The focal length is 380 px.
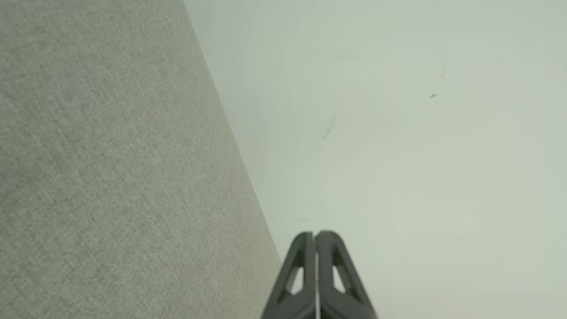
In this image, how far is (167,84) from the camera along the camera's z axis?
11.24 inches

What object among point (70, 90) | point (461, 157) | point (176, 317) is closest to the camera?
point (70, 90)

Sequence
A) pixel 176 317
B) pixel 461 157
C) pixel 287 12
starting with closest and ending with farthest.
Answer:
1. pixel 176 317
2. pixel 287 12
3. pixel 461 157

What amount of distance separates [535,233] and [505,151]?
0.196 meters

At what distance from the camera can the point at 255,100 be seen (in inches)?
24.20

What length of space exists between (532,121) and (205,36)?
0.522 metres

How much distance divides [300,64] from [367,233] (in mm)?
331

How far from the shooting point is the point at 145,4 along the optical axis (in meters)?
0.286

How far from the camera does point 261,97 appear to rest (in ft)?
2.007

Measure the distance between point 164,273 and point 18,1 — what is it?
146mm

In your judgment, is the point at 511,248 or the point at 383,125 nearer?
the point at 383,125

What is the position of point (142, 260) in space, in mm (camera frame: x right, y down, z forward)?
(-75, 54, 204)

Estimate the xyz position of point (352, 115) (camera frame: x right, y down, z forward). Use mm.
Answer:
(110, -69, 614)

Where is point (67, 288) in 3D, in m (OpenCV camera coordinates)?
(-0.089, 0.053, 0.156)

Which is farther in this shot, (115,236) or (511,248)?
(511,248)

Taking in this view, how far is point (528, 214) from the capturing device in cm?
66.5

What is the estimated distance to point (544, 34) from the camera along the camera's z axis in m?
0.544

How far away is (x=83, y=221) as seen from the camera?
0.173 metres

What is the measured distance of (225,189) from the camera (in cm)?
33.7

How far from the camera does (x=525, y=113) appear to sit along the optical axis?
0.593 meters

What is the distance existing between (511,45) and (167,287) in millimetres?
575

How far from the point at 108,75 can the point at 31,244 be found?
4.23 inches

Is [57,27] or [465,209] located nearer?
[57,27]
